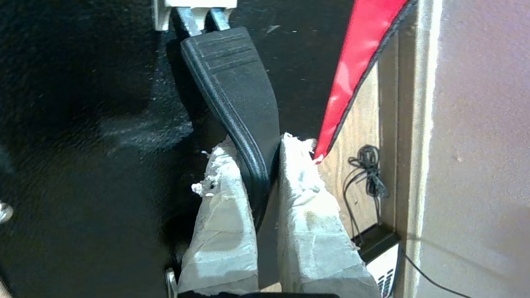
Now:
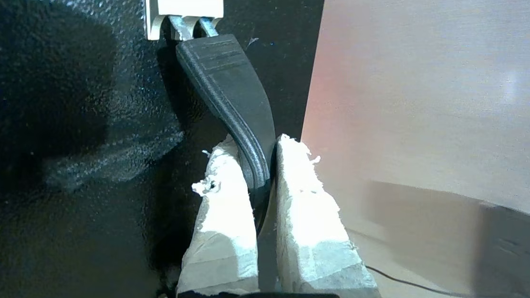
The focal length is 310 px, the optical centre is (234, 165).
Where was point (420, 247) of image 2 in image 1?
out of view
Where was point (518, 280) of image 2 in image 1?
out of view
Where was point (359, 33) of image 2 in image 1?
out of view
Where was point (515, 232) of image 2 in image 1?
out of view
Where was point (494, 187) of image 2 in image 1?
out of view
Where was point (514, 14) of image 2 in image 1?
out of view
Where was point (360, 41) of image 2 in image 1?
out of view
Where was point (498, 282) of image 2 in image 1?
out of view
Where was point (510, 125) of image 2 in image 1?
out of view
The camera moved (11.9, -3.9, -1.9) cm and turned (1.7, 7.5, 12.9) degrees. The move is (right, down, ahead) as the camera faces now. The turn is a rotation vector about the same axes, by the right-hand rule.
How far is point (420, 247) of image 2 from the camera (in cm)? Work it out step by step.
In image 1: out of view, so can't triangulate
Estimated depth ≈ 41.3 cm
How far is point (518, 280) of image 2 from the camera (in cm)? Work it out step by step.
In image 1: out of view, so can't triangulate
Estimated depth ≈ 33.6 cm
